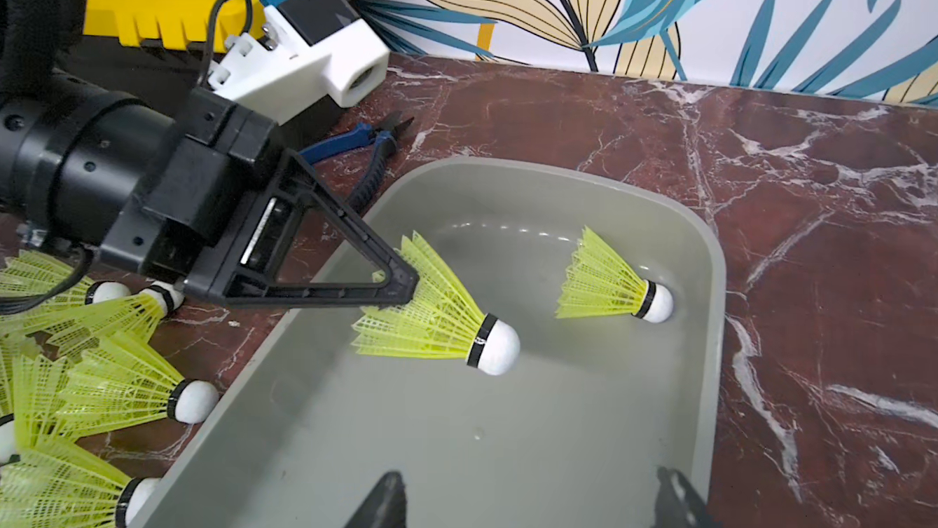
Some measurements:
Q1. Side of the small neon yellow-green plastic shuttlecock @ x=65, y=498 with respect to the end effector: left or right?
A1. left

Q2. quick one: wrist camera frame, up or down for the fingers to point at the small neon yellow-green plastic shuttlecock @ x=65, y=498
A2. down

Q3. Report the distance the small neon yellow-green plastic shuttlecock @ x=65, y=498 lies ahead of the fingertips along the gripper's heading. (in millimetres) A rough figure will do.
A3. 118

